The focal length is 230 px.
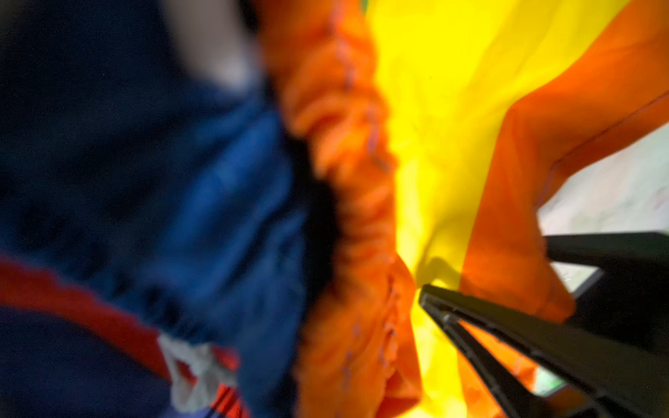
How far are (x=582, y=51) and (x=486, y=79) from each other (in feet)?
0.171

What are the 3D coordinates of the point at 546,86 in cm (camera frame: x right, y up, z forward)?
(10.4, 6.1, 11.0)

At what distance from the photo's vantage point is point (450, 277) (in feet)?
0.396

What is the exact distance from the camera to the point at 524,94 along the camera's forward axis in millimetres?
109

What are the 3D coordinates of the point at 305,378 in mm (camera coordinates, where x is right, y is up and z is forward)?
(-6, -41, 67)

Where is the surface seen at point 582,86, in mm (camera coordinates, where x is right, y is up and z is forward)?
(121, 62, 111)

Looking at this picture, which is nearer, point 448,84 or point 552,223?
point 448,84

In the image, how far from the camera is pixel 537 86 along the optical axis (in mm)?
109

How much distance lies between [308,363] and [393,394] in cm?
6.2

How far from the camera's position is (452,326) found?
0.107 metres

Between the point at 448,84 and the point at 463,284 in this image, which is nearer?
the point at 448,84

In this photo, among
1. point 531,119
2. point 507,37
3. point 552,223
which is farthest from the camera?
point 552,223

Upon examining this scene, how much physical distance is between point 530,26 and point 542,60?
1.7 cm

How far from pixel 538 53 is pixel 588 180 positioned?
125 mm

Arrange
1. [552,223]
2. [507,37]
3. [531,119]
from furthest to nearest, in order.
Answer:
1. [552,223]
2. [531,119]
3. [507,37]

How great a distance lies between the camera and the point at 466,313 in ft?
0.321

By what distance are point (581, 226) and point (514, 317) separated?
0.167 meters

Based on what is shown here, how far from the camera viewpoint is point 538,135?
120mm

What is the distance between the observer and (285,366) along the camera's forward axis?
2.60 inches

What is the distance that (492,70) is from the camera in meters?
0.097

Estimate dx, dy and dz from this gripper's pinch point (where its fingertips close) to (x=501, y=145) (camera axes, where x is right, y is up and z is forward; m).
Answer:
(0.085, 0.087, 0.018)

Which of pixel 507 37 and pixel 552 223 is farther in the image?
pixel 552 223

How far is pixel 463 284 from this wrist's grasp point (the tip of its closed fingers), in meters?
0.079

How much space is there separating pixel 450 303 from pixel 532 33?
110 mm

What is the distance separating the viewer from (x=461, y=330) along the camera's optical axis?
0.107 metres
